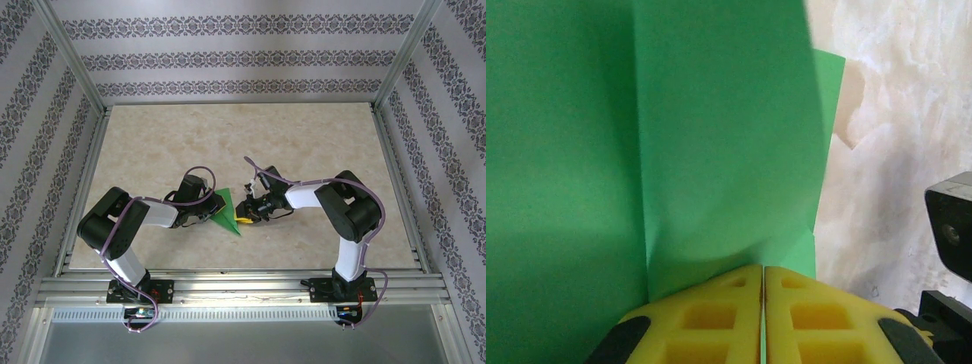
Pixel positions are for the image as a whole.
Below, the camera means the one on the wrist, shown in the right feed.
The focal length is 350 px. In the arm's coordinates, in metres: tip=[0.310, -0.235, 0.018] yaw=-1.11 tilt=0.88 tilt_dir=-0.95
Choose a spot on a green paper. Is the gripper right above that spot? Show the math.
Green paper: pixel (723, 119)
Going straight down, the gripper lands at: (751, 276)
Gap right in the picture ≈ -0.012 m
Gap up in the picture ≈ 0.047 m
Picture right, in the arm's axes = (cos(yaw), sin(yaw)) = (cos(-1.11), sin(-1.11)) = (0.445, -0.896)
Picture up, in the arm's axes = (-sin(yaw), cos(yaw)) = (0.896, 0.445)
Move = gap right × picture right + gap up × picture up = -0.012 × (0.445, -0.896) + 0.047 × (0.896, 0.445) = (0.037, 0.032) m
New position = tip + move = (0.310, -0.235) + (0.037, 0.032) = (0.347, -0.203) m
Length of the move = √(0.037² + 0.032²) = 0.049 m
Lined up (within 0.02 m)? 0.049 ≥ 0.02, so no
